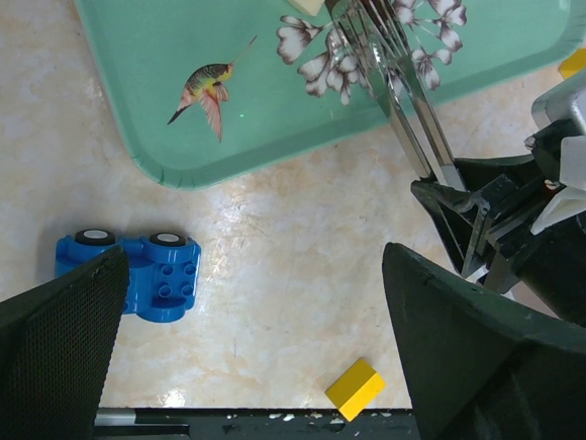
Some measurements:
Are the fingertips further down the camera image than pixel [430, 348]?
No.
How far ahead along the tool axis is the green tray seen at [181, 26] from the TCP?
That'd be 183 millimetres.
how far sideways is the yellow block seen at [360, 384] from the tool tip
Best guess: 98 millimetres right.
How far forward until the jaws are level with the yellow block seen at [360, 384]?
Roughly 49 millimetres.
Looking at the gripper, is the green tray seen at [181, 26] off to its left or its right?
Left, as far as I can tell.
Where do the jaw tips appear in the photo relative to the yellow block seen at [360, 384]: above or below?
In the photo, the jaw tips are above the yellow block seen at [360, 384].
